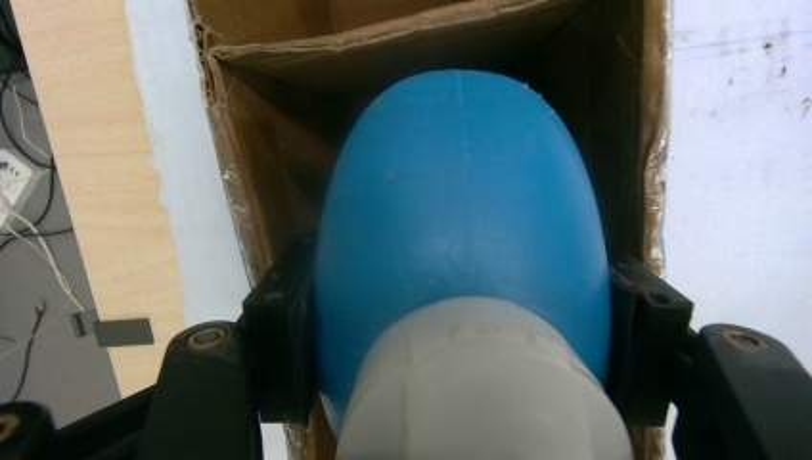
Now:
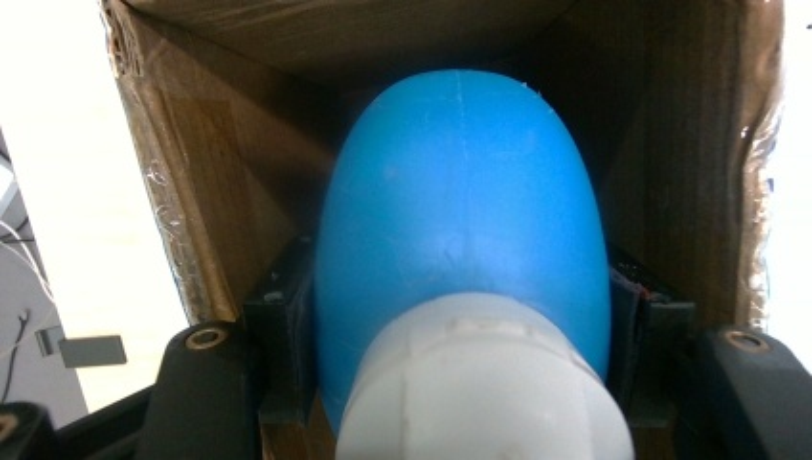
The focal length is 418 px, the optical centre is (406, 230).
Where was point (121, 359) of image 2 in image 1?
[149, 340]
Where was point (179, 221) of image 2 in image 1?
[245, 209]
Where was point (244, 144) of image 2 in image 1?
[282, 151]
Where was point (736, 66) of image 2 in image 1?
[638, 103]
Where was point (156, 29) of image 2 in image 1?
[230, 72]
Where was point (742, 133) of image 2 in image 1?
[642, 149]
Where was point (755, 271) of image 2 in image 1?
[655, 246]
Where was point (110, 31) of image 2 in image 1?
[203, 76]
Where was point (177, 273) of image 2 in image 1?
[242, 246]
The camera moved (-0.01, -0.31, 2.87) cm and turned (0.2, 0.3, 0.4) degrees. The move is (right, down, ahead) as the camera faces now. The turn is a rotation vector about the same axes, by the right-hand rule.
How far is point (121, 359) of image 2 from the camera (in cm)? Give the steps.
In image 1: (149, 340)
Lens distortion: small
With the camera's turn undone = (149, 340) rotated by (-0.2, -0.3, -0.4) degrees = (147, 344)
Parallax in x = 147 - 121 = 26 px
Pixels from centre = 147 - 406 = -259 px
Depth = (focal length * move right - pixels from centre * move ahead) / parallax = (418 * (-0.01) - (-259) * 2.87) / 26 = (-4.18 - (-743.33)) / 26 = 739.15 / 26 = 28.4 cm
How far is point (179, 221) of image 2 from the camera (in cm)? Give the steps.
In image 1: (245, 209)
Lens distortion: small
With the camera's turn undone = (245, 209) rotated by (-0.2, -0.3, -0.4) degrees = (242, 212)
Parallax in x = 242 - 179 = 63 px
Pixels from centre = 242 - 406 = -164 px
Depth = (focal length * move right - pixels from centre * move ahead) / parallax = (418 * (-0.01) - (-164) * 2.87) / 63 = (-4.18 - (-470.68)) / 63 = 466.5 / 63 = 7.4 cm
